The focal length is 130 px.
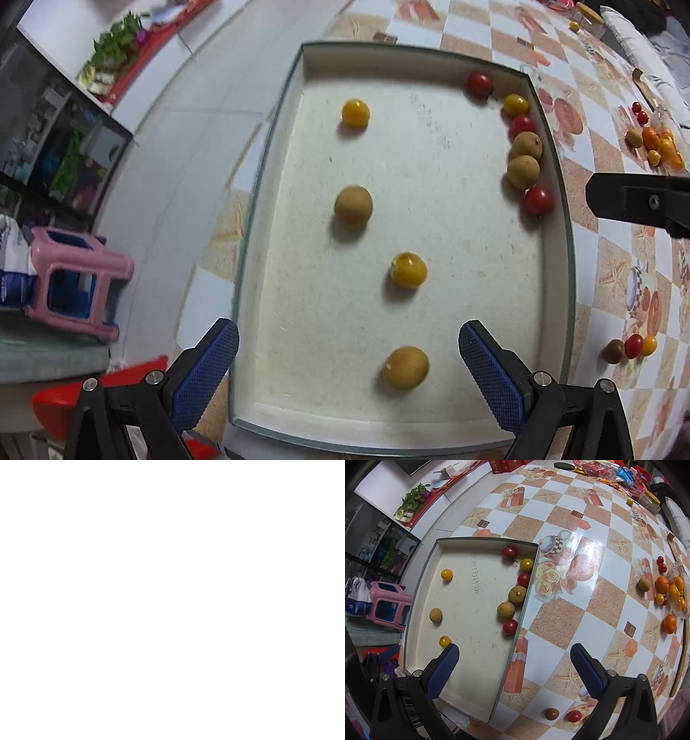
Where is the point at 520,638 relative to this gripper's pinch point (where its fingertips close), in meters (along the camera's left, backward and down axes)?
(-0.009, -0.062, 0.010)

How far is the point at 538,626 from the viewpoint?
7.43 inches

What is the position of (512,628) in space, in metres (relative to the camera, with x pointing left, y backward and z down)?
(0.002, -0.174, 0.029)

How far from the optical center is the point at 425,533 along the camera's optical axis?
1.020 m

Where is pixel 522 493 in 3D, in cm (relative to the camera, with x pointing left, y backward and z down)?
(-2.1, -24.1, -28.6)

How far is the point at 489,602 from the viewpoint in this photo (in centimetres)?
20.4

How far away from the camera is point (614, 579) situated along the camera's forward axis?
173 millimetres

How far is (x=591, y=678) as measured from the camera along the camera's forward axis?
0.067 meters

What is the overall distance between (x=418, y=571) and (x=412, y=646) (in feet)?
3.861

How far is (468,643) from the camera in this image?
0.657ft

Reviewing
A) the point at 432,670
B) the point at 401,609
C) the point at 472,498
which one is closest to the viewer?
the point at 432,670

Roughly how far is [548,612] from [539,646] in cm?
5.1

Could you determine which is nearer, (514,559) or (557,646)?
(557,646)

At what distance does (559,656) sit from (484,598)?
0.144 meters

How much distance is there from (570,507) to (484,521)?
0.193m

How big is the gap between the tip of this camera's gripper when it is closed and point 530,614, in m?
0.073

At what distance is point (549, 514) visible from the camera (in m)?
0.217

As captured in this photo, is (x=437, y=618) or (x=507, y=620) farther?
(x=437, y=618)

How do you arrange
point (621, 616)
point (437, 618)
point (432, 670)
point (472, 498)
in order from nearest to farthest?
point (432, 670) → point (621, 616) → point (437, 618) → point (472, 498)

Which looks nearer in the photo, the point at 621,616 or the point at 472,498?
the point at 621,616

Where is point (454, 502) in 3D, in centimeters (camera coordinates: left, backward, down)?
(69.6, -107.5, -122.2)

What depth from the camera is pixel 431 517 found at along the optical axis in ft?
3.130

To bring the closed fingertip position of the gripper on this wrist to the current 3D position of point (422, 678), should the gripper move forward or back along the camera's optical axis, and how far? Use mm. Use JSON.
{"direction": "back", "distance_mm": 71}

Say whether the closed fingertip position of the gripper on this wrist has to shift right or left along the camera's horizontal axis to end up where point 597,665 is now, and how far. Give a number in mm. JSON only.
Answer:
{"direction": "right", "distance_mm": 54}

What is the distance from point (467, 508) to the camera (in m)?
1.044

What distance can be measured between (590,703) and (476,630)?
0.749 feet

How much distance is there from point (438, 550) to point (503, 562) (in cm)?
15.0
